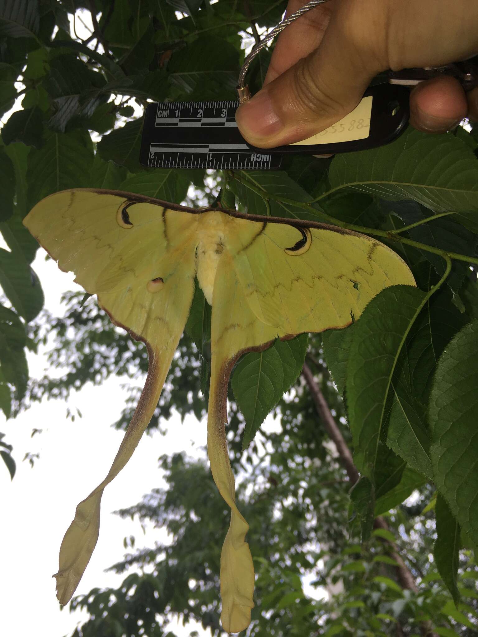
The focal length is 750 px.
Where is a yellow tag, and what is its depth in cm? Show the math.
Position in the image: (344, 127)
Edge pixels: (288, 145), (371, 113)
Apparent size = sqrt((371 - 288)^2 + (145 - 113)^2) = 89 px
Real size ≈ 4.0 cm
Depth = focal length * real size / apparent size = 750 * 4.0 / 89 = 33.7 cm
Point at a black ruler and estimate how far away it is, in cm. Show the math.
Position in the image: (233, 152)
Edge pixels: (141, 142), (407, 120)
Apparent size = sqrt((407 - 141)^2 + (142 - 120)^2) = 267 px
Real size ≈ 12.3 cm
Depth = focal length * real size / apparent size = 750 * 12.3 / 267 = 34.6 cm
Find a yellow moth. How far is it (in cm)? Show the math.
Position in the image: (243, 319)
Edge pixels: (221, 211), (224, 628)
Apparent size = sqrt((224 - 221)^2 + (628 - 211)^2) = 417 px
Real size ≈ 16.6 cm
Depth = focal length * real size / apparent size = 750 * 16.6 / 417 = 29.9 cm
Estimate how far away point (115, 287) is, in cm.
30.7
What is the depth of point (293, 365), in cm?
34.7
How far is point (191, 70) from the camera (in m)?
0.412
